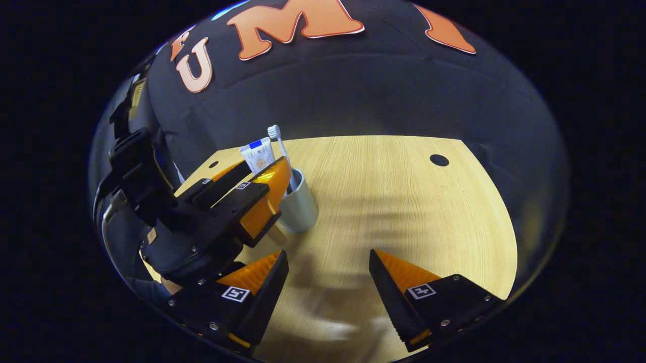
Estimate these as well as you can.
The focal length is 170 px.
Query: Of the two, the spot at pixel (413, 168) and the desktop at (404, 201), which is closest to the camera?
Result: The desktop at (404, 201).
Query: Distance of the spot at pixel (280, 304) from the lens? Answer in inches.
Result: Approx. 6.7 inches.
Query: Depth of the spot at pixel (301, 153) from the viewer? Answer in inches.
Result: Approx. 19.0 inches.
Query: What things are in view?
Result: A wooden table, a cup holding a toothbrush and a tube, black and orange grippers, and large orange letters on a dark backdrop.
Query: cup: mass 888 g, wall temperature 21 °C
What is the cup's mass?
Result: The cup's mass is 888 g.
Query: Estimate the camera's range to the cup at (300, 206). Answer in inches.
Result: Approx. 9.6 inches.
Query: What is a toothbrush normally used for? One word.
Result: Brushing
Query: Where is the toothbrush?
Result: In the cup
